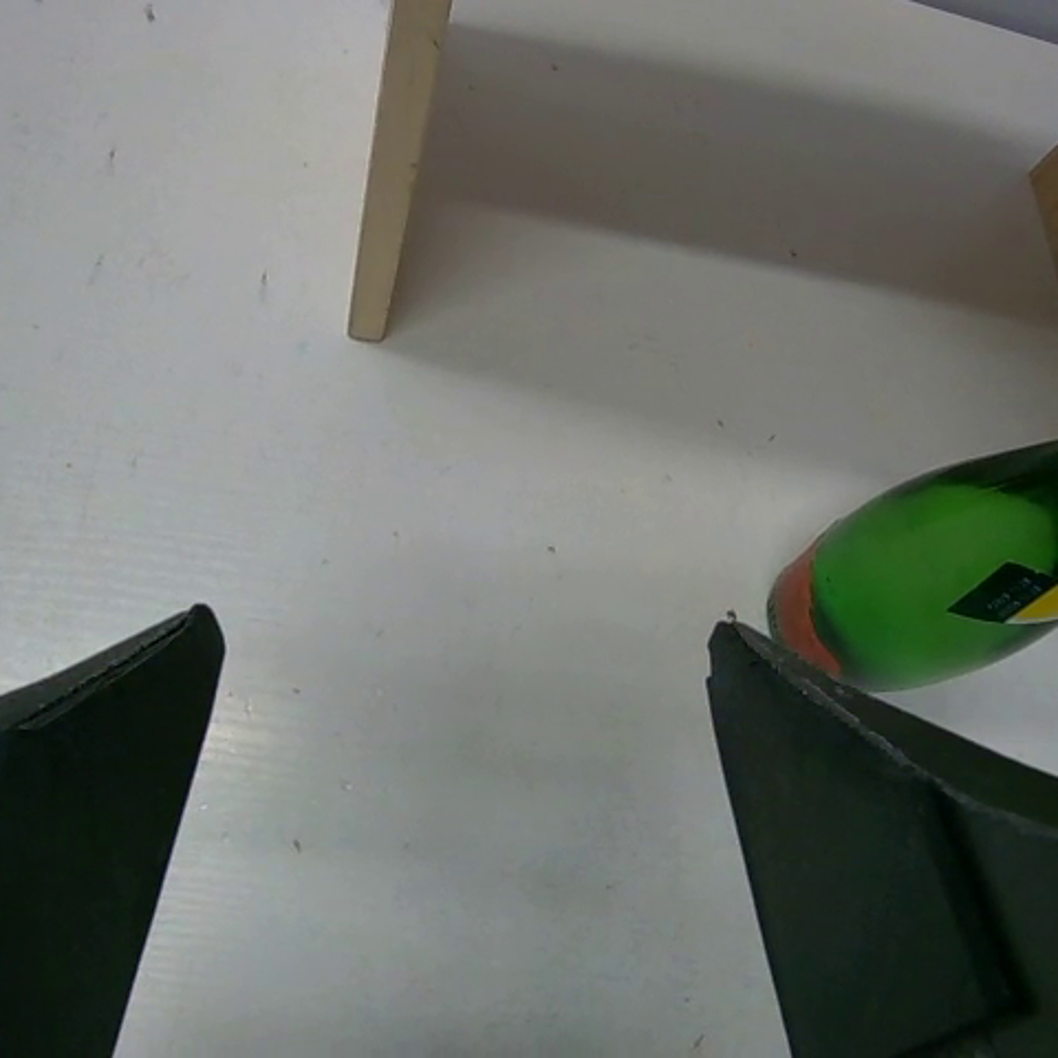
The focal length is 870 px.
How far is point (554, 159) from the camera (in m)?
0.420
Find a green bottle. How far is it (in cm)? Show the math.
Location: (984, 563)
Edges: (970, 461), (1031, 643)
Span in pixels = √((1031 - 970)² + (643 - 461)²) = 192 px
True span ≈ 5.9 cm
Distance from the camera = focal length · true span / span in pixels = 870 · 5.9 / 192 = 26.7 cm
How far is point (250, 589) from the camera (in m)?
0.309
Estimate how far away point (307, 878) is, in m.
0.279
